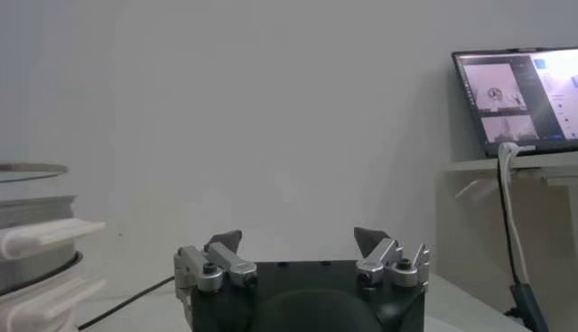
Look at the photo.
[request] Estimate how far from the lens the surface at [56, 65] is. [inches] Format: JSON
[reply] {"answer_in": 24.2}
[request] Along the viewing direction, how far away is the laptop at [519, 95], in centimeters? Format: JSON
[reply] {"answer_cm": 62.8}
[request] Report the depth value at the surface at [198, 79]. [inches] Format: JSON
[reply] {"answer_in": 25.0}
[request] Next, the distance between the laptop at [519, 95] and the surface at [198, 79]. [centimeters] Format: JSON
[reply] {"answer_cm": 68.8}
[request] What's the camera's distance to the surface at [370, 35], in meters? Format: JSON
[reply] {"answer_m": 0.665}
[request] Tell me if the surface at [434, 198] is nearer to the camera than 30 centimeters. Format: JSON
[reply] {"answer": false}
